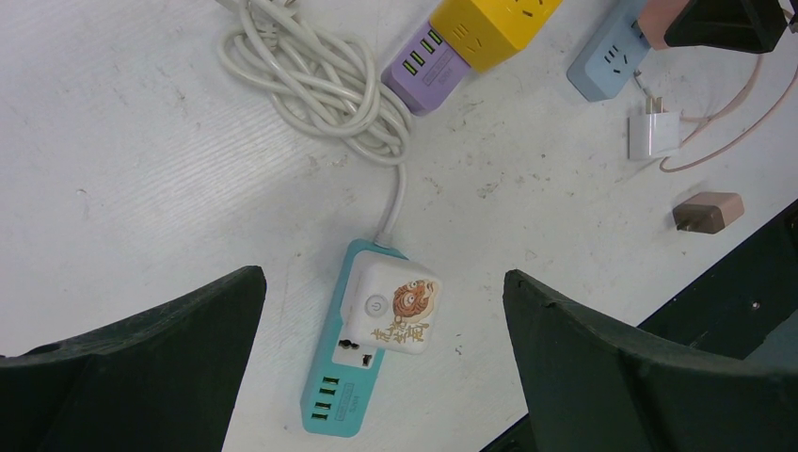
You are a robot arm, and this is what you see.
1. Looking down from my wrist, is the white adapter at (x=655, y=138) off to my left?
no
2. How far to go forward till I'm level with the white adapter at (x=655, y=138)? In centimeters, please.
23.1 centimeters
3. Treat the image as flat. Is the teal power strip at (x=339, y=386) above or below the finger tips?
below
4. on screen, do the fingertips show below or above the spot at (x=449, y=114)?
below
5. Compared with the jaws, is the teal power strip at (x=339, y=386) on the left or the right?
left
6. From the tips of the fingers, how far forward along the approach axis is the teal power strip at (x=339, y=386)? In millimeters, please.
28 millimeters
